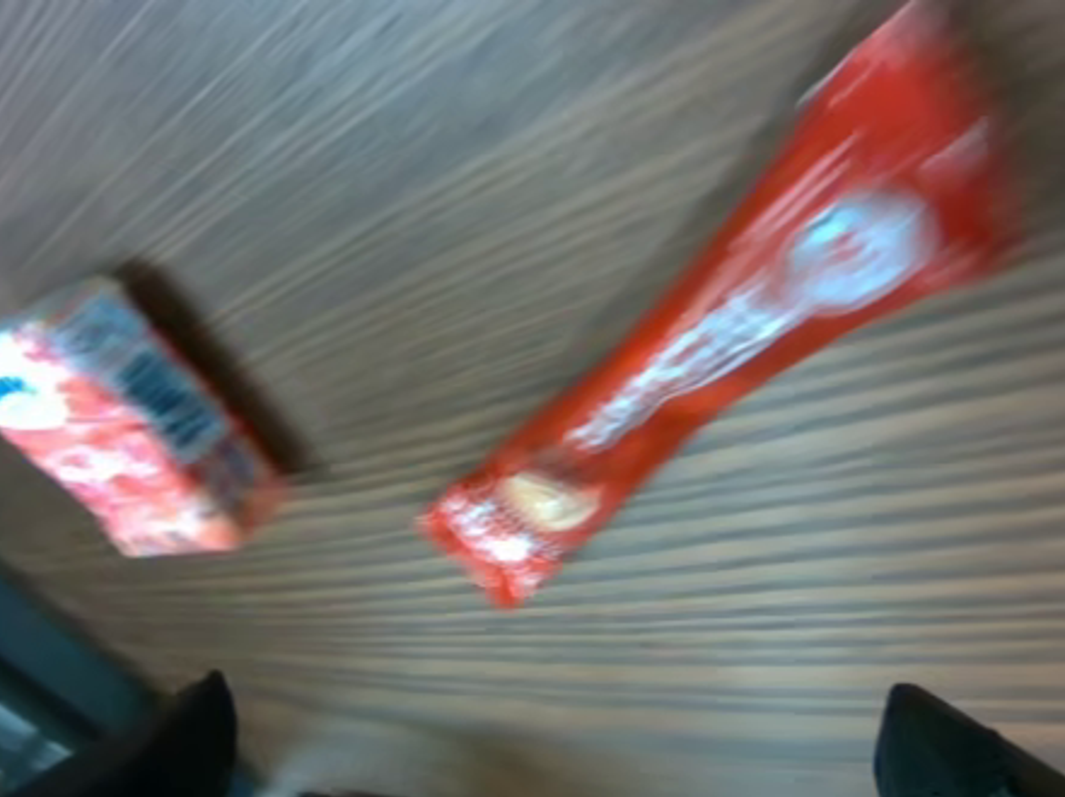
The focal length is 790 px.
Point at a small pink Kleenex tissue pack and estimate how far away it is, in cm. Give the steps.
Pixel: (117, 411)
Edge pixels: (14, 314), (240, 539)
Apparent span = √((240 − 14)² + (539 − 314)²) = 319 px
Actual span ≈ 7.3 cm
Distance = focal length × actual span / apparent span = 790 × 7.3 / 319 = 18.1 cm
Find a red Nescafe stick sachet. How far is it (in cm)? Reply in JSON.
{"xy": [745, 300], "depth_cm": 11.3}
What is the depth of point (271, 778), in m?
0.467
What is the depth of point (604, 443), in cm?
14.4
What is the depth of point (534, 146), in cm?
12.5
